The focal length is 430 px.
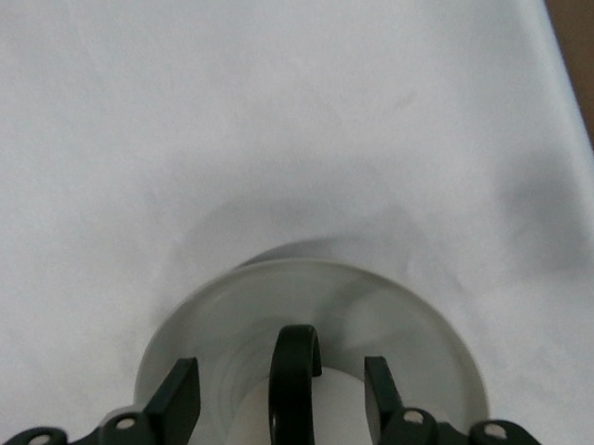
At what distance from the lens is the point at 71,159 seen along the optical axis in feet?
0.71

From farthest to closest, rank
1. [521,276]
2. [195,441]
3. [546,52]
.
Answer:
[195,441]
[521,276]
[546,52]

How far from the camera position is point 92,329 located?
0.781 feet

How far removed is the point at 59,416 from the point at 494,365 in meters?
0.25

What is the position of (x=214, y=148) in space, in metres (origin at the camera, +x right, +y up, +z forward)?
(-0.040, 0.036, 0.208)

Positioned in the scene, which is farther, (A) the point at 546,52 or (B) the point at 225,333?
(B) the point at 225,333

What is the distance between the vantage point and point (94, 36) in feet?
0.67

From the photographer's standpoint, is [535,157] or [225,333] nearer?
[535,157]

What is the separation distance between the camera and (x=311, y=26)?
7.52 inches

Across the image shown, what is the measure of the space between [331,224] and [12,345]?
194 millimetres

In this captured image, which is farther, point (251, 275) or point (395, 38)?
point (251, 275)

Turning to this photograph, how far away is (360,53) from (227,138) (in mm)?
73

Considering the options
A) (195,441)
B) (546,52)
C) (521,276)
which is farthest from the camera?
(195,441)

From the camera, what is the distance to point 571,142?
190mm

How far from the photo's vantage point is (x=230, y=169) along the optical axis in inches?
8.26

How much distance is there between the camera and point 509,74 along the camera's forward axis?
18.6cm

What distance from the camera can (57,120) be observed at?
8.43 inches

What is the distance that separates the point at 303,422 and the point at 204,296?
88 mm

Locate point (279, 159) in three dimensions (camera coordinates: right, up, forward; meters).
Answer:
(-0.008, 0.030, 0.206)

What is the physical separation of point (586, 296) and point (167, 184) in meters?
0.21

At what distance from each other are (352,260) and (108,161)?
0.430 ft

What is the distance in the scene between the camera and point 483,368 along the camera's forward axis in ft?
0.71

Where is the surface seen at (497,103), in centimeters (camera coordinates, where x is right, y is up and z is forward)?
(9.0, 5.3, 18.9)
